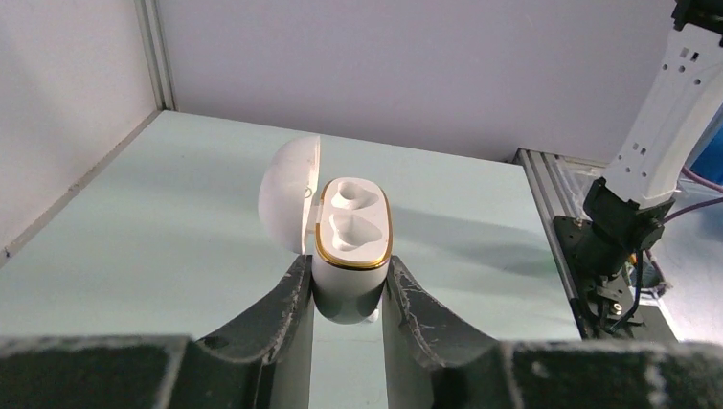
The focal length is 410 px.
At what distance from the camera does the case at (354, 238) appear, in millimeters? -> roughly 120 millimeters
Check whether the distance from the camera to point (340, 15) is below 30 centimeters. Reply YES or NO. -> NO
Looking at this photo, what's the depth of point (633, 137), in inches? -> roughly 18.3 inches
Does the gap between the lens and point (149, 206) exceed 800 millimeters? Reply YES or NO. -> NO
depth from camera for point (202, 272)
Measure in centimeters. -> roughly 50.8 centimeters
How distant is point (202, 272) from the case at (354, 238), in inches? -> roughly 17.4 inches
